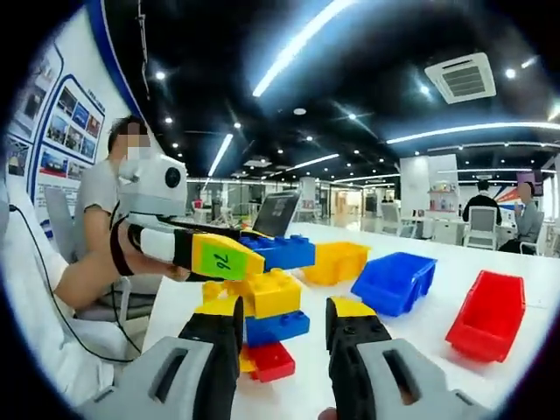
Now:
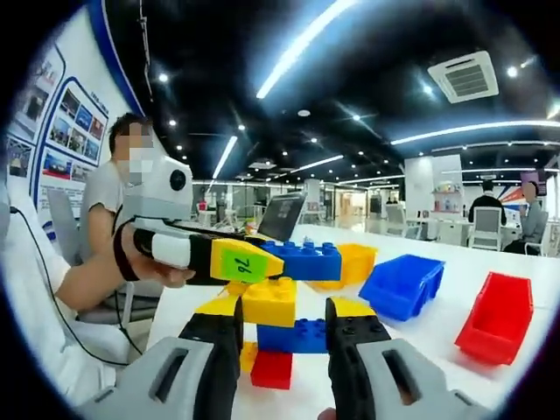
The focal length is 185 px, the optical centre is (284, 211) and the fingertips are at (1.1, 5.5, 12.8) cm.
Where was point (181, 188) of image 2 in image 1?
[176, 185]
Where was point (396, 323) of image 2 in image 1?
[388, 319]
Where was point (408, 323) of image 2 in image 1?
[399, 319]
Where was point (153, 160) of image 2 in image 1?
[149, 158]
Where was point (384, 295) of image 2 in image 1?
[376, 291]
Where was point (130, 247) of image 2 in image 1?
[126, 242]
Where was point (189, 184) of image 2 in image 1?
[183, 181]
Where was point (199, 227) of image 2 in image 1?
[191, 223]
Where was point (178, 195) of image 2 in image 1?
[172, 192]
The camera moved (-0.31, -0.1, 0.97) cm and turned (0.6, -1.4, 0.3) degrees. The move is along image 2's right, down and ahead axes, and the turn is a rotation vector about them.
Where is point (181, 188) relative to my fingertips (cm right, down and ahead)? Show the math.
Same point in image 1: (176, 185)
Lens distortion: too large to triangulate
Depth by eye ≈ 17.4 cm
Right of the camera ≈ -10.9 cm
Down from the camera ≈ -2.4 cm
From the fingertips = (right, down, depth) - fingertips = (-10.9, -2.4, 17.4) - (1.1, 5.5, 12.8) = (-12.0, -7.9, 4.6) cm
Between the fingers? no
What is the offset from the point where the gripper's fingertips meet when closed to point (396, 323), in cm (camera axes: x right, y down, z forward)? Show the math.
Same point in image 1: (388, 319)
Lens distortion: too large to triangulate
Depth by eye ≈ 22.1 cm
Right of the camera ≈ 18.6 cm
Down from the camera ≈ 18.6 cm
From the fingertips = (right, down, depth) - fingertips = (18.6, 18.6, 22.1) - (1.1, 5.5, 12.8) = (17.5, 13.1, 9.3) cm
Between the fingers? no
